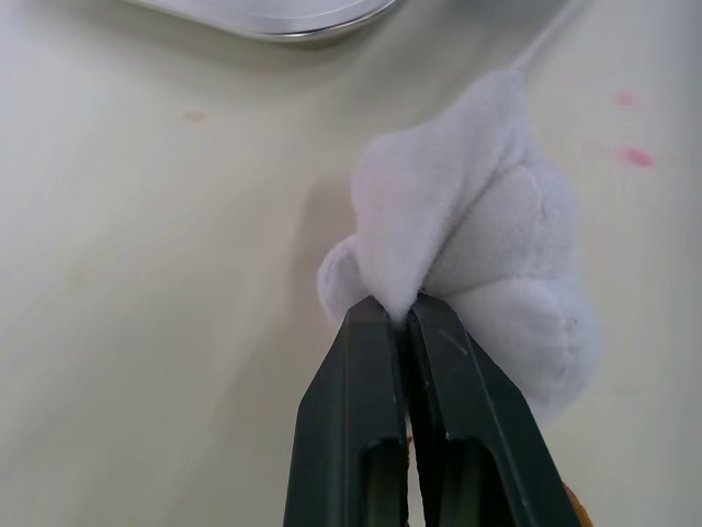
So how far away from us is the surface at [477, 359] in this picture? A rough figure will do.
Roughly 68 mm.
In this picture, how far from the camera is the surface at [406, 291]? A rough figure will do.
Roughly 82 mm.
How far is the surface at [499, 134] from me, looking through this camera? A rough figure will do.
Roughly 88 mm.
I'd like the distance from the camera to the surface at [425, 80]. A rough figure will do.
Roughly 183 mm.
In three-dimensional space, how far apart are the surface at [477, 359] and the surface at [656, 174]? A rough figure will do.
Roughly 126 mm.
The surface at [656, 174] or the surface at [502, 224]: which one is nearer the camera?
The surface at [502, 224].
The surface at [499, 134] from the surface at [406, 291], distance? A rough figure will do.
Roughly 38 mm.
